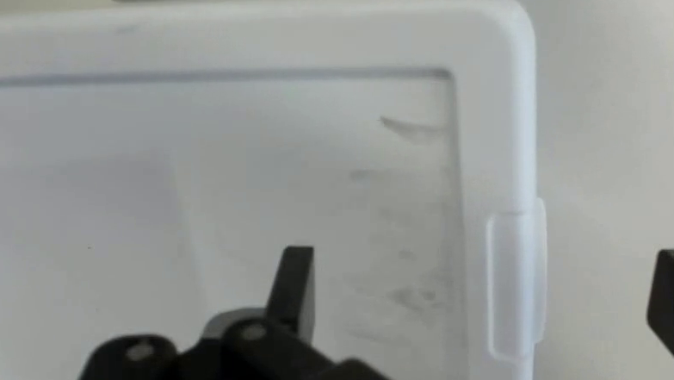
Depth estimate for the surface at (x=463, y=342), please. In centimetres, please. Format: JSON
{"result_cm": 23.8}
Depth estimate for the surface at (x=534, y=200), please. In centimetres, please. Format: JSON
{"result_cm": 20.9}
Depth estimate for the surface at (x=561, y=184), please. In centimetres, please. Format: JSON
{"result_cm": 33.6}
Depth estimate for the surface at (x=171, y=325), please. In centimetres, please. Format: JSON
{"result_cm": 28.3}
Depth estimate for the surface at (x=51, y=115), please. In centimetres, please. Format: JSON
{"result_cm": 25.2}
